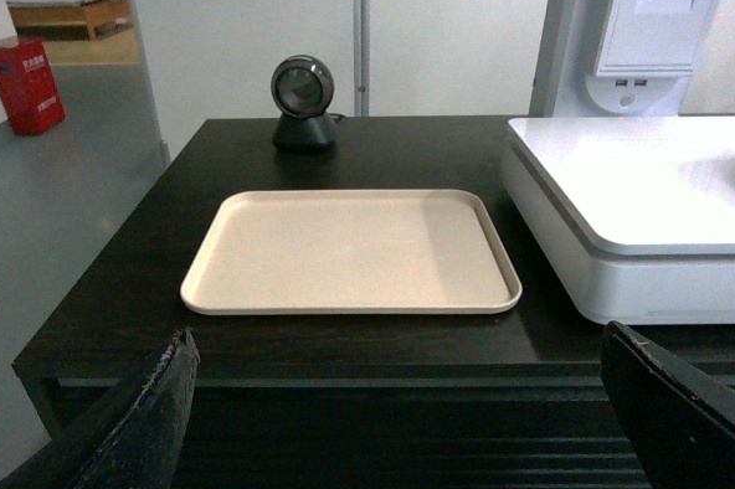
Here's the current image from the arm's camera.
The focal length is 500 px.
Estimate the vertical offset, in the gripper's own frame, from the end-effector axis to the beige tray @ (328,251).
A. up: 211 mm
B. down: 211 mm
B
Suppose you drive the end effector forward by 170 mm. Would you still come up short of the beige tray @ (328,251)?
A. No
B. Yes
B
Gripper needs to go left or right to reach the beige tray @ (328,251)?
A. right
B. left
B
